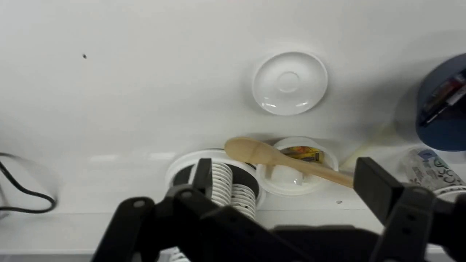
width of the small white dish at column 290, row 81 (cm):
12
